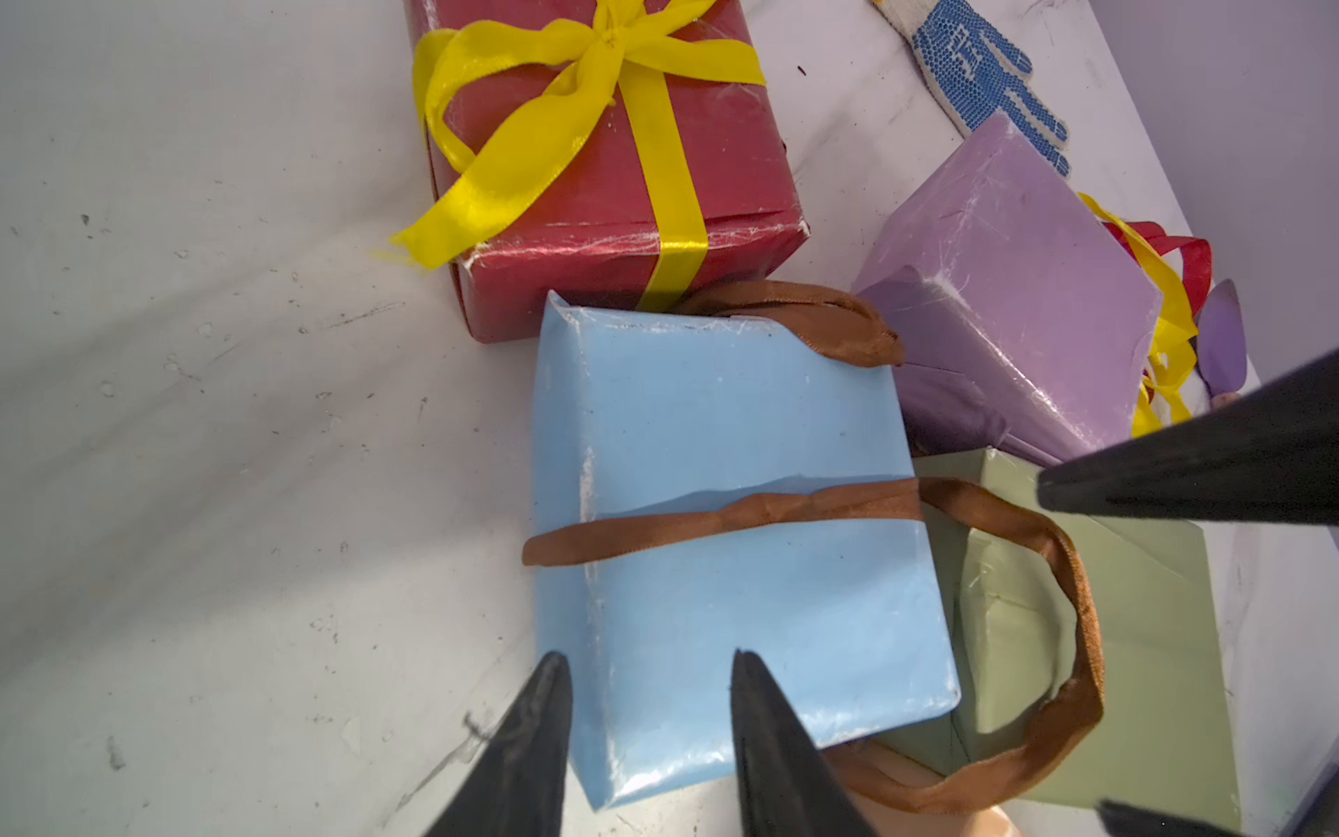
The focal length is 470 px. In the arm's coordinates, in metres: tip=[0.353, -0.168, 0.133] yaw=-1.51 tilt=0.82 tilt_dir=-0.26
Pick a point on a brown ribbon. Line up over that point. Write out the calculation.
Brown ribbon: pixel (725, 515)
Going straight down, the gripper lands at: (616, 650)
Error right in the image: about 0.031 m
Error up in the image: about 0.034 m
Image right, in the arm's axes = (cos(yaw), sin(yaw)) = (cos(-1.51), sin(-1.51)) = (0.061, -0.998)
Image up, in the arm's axes = (-sin(yaw), cos(yaw)) = (0.998, 0.061)
Move = error right * image right + error up * image up = 0.031 * (0.061, -0.998) + 0.034 * (0.998, 0.061) = (0.036, -0.029) m
Target = tip + move = (0.353, -0.168) + (0.036, -0.029) = (0.389, -0.197) m
Length of the move = sqrt(0.036^2 + (-0.029)^2) = 0.046 m
Already lined up (within 0.02 m)? 0.046 >= 0.02, so no
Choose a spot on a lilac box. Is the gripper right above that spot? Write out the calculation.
Lilac box: pixel (1014, 289)
Going straight down, the gripper lands at: (616, 650)
Error right in the image: about 0.189 m
Error up in the image: about 0.137 m
Image right, in the arm's axes = (cos(yaw), sin(yaw)) = (cos(-1.51), sin(-1.51)) = (0.061, -0.998)
Image up, in the arm's axes = (-sin(yaw), cos(yaw)) = (0.998, 0.061)
Move = error right * image right + error up * image up = 0.189 * (0.061, -0.998) + 0.137 * (0.998, 0.061) = (0.148, -0.180) m
Target = tip + move = (0.353, -0.168) + (0.148, -0.180) = (0.501, -0.348) m
Length of the move = sqrt(0.148^2 + (-0.180)^2) = 0.233 m
Lined up (within 0.02 m)? 0.233 >= 0.02, so no
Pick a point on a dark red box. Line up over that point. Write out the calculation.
Dark red box: pixel (601, 181)
Going straight down, the gripper lands at: (616, 650)
Error right in the image: about -0.010 m
Error up in the image: about 0.139 m
Image right, in the arm's axes = (cos(yaw), sin(yaw)) = (cos(-1.51), sin(-1.51)) = (0.061, -0.998)
Image up, in the arm's axes = (-sin(yaw), cos(yaw)) = (0.998, 0.061)
Move = error right * image right + error up * image up = -0.010 * (0.061, -0.998) + 0.139 * (0.998, 0.061) = (0.138, 0.018) m
Target = tip + move = (0.353, -0.168) + (0.138, 0.018) = (0.491, -0.150) m
Length of the move = sqrt(0.138^2 + 0.018^2) = 0.139 m
Already lined up (within 0.02 m)? 0.139 >= 0.02, so no
